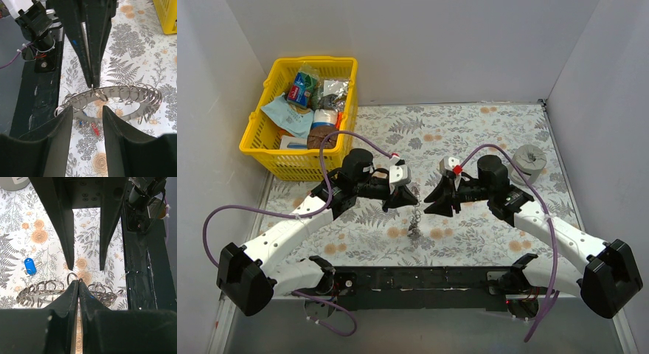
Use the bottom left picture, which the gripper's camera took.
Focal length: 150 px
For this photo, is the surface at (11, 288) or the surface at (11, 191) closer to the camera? surface at (11, 288)
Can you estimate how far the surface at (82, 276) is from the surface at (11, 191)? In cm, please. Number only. 35.8
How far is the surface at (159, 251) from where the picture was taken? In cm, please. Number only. 41.5
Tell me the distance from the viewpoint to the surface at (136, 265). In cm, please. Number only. 39.5
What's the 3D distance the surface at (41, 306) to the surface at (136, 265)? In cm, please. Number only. 26.4
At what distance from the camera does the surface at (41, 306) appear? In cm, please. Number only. 33.0
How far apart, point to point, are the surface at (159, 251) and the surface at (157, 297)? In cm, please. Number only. 13.1
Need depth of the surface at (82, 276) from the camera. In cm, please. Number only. 36.9
